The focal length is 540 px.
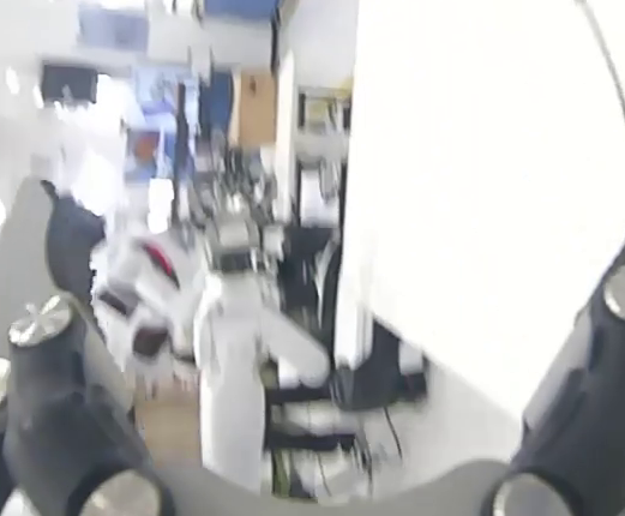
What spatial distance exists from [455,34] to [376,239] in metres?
0.36

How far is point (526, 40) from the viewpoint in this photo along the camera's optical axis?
0.41m

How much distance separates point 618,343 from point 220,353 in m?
0.77

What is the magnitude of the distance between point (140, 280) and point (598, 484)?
1.85 meters

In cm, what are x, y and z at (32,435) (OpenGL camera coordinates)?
(-3.4, -2.1, -7.8)

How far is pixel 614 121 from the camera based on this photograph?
31.6cm

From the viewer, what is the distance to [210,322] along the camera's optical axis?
812mm

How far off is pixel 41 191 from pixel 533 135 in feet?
1.27

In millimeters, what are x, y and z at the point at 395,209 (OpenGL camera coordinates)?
(119, 74, -745)

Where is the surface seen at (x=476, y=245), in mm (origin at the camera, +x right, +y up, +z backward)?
(164, 16, -521)

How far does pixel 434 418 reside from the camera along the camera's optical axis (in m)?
2.25

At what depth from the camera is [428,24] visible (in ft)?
1.96

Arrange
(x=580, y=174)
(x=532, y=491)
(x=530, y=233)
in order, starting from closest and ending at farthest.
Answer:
(x=532, y=491) → (x=580, y=174) → (x=530, y=233)

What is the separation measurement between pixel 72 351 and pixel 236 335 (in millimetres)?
721

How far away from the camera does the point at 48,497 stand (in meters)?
0.07

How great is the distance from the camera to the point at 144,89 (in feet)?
15.53

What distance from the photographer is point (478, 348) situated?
526 mm

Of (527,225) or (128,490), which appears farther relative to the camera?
(527,225)

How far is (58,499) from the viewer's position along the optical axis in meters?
0.07

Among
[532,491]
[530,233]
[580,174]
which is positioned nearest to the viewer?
[532,491]

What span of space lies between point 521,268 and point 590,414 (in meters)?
0.40

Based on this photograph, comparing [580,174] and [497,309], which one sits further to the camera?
[497,309]

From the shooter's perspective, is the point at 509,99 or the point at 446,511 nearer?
the point at 446,511
